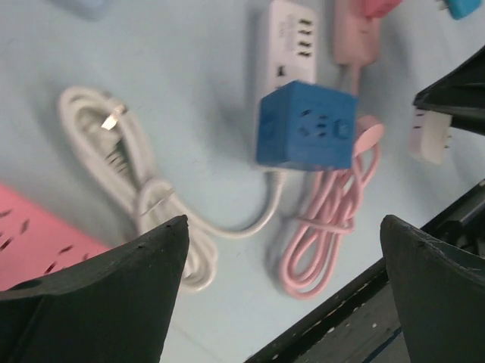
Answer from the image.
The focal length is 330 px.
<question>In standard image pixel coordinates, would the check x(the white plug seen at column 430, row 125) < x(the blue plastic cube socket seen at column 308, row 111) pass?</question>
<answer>no</answer>
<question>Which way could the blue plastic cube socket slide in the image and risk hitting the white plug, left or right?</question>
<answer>right</answer>
